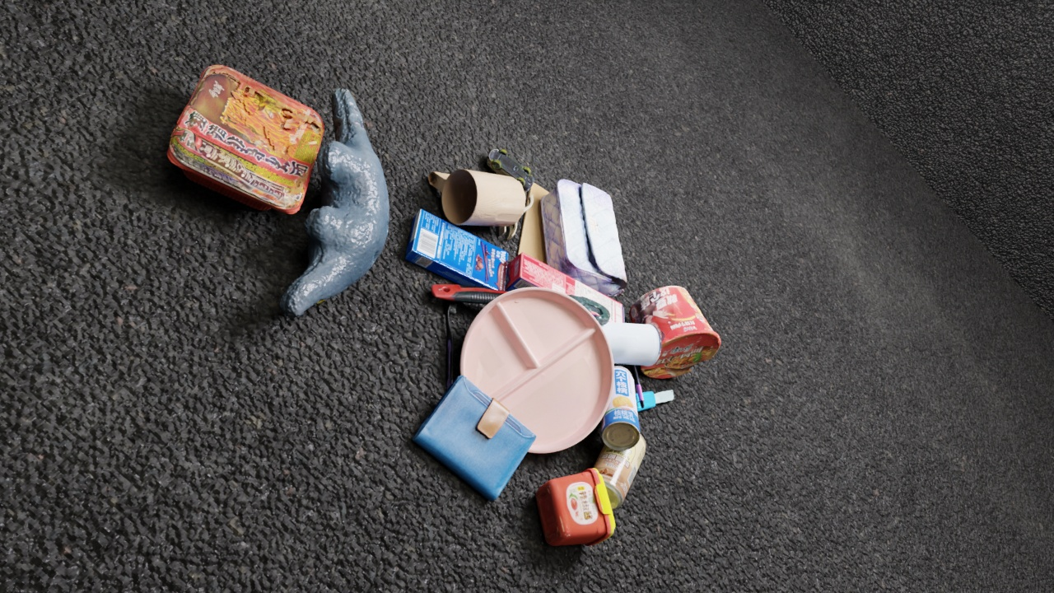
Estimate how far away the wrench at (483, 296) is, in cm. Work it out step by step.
Opposite edges: (433, 296), (624, 312)
True span parallel to the image plane ≈ 27.9 cm
Span in the image = √((624 - 433)² + (312 - 296)²) = 192 px
Focal length ≈ 760 px
Depth = focal length × true span / span in the image = 760 × 27.9 / 192 = 110.4 cm
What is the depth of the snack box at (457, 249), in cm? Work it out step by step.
Opposite edges: (410, 233), (506, 277)
True span parallel to the image plane ≈ 15.6 cm
Span in the image = √((506 - 410)² + (277 - 233)²) = 106 px
Depth = focal length × true span / span in the image = 760 × 15.6 / 106 = 111.8 cm
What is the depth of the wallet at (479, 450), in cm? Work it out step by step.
Opposite edges: (436, 406), (516, 468)
True span parallel to the image plane ≈ 13.0 cm
Span in the image = √((516 - 436)² + (468 - 406)²) = 101 px
Depth = focal length × true span / span in the image = 760 × 13.0 / 101 = 97.8 cm
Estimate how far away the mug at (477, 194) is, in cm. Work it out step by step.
Opposite edges: (440, 197), (527, 197)
True span parallel to the image plane ≈ 13.4 cm
Span in the image = 527 - 440 = 87 px
Depth = focal length × true span / span in the image = 760 × 13.4 / 87 = 117.1 cm
